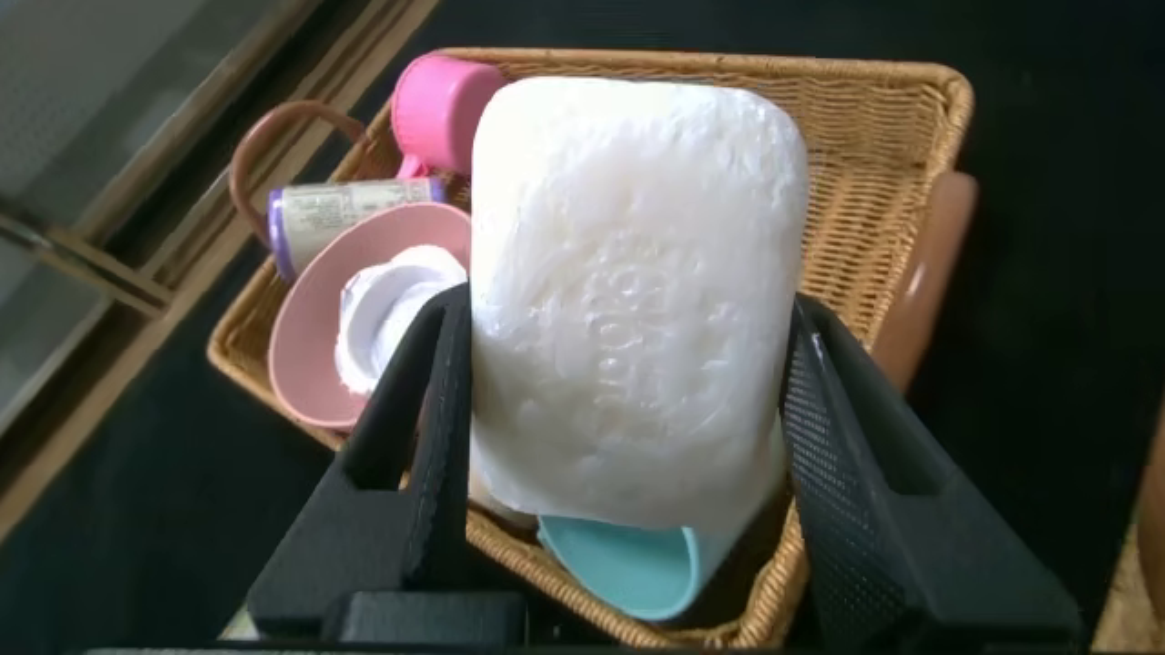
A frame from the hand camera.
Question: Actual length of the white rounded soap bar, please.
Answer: Estimated 0.092m.

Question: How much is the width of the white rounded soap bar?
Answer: It measures about 0.062m.

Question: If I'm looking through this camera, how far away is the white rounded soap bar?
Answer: 0.113m or so.

